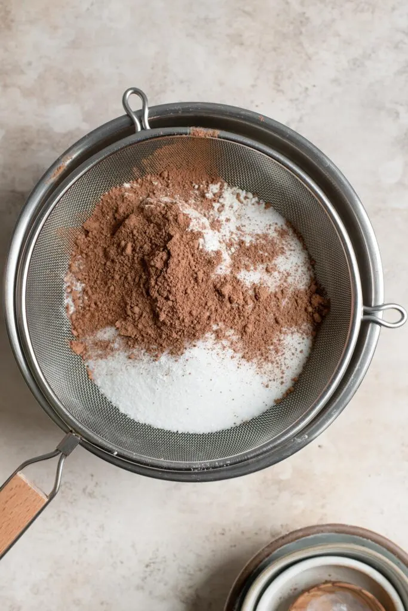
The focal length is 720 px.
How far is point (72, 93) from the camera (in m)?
0.47
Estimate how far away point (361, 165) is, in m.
0.47
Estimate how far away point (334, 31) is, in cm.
46.8
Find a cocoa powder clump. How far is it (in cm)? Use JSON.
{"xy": [178, 277], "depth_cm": 39.4}
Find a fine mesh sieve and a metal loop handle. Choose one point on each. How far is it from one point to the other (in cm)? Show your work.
Fine mesh sieve: pixel (56, 324), depth ~ 43.7 cm
Metal loop handle: pixel (132, 112), depth ~ 40.9 cm
Offset across the image ~ 13.1 cm
Depth offset = 43.7 - 40.9 = 2.8 cm
Straight-line distance = sqrt(offset across the image**2 + depth offset**2) = sqrt(13.1**2 + 2.8**2) = 13.4 cm
